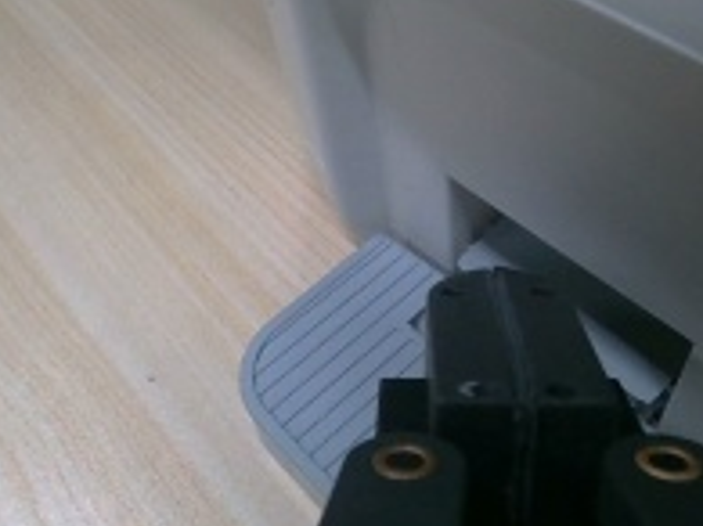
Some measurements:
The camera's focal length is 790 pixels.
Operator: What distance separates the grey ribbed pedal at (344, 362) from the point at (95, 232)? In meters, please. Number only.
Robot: 0.072
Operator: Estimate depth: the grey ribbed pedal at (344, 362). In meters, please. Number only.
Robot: 0.103
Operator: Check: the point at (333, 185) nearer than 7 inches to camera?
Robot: Yes
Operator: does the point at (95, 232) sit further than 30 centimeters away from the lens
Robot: No
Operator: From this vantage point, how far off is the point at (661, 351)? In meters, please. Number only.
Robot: 0.095
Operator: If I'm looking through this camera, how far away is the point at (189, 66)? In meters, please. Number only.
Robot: 0.183
